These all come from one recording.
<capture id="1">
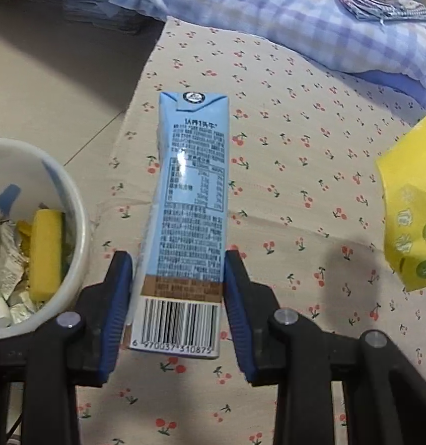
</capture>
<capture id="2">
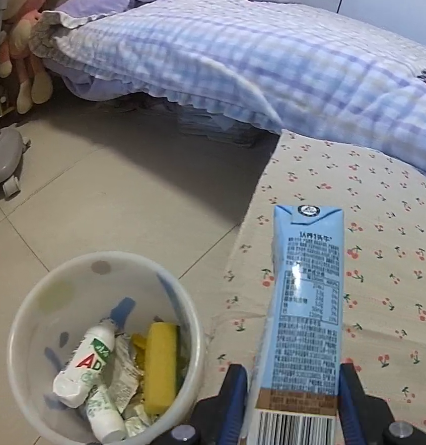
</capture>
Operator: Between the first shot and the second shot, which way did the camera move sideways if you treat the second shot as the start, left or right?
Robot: right
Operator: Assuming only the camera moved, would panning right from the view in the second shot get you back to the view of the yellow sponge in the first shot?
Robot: yes
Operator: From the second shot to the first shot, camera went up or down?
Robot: down
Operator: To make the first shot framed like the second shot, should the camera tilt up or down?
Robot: up
